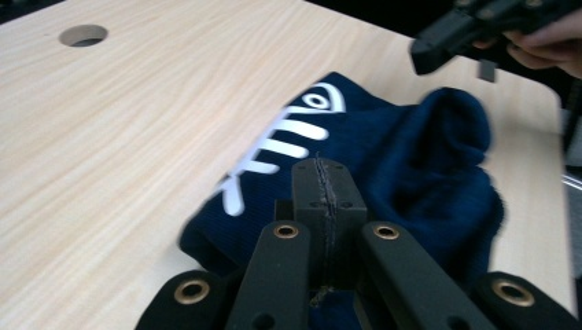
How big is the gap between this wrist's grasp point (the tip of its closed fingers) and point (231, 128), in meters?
0.178

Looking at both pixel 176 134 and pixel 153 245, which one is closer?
pixel 153 245

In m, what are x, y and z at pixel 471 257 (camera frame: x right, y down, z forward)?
(0.089, 0.046, 0.147)

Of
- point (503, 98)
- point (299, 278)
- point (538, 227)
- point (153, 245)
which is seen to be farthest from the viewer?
point (503, 98)

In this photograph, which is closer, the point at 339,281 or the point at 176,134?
the point at 339,281

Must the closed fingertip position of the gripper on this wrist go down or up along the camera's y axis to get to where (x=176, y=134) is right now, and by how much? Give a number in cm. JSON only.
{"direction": "up", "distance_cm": 3.5}

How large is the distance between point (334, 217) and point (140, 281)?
0.162 metres

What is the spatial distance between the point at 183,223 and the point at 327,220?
0.528 ft

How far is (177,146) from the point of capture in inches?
10.04

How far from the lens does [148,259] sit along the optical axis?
19.6 cm

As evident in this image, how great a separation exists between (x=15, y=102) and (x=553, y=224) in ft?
1.573

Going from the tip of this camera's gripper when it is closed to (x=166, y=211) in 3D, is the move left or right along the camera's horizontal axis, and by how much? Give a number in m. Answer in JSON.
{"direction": "left", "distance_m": 0.101}

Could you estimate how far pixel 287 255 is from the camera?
0.209 ft

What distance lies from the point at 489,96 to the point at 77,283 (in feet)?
1.389

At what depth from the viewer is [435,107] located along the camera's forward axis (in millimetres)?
197

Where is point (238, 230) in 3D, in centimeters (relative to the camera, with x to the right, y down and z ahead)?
(-2.9, 3.5, 16.1)

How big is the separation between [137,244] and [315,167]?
0.154m

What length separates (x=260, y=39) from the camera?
369mm

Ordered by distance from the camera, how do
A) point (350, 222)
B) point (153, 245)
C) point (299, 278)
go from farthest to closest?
point (153, 245) → point (350, 222) → point (299, 278)

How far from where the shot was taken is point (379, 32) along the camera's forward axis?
0.408 m

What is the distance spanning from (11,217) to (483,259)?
29.3 centimetres

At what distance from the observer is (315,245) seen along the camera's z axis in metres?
0.082

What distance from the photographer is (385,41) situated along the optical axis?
39.5cm

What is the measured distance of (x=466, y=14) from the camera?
0.193 m

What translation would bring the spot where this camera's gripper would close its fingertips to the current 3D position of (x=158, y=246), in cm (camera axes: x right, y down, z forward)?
(-10.0, 4.8, 8.8)

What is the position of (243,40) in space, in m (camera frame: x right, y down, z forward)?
(-0.058, -0.152, 0.364)

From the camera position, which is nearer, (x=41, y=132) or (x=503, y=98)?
(x=41, y=132)
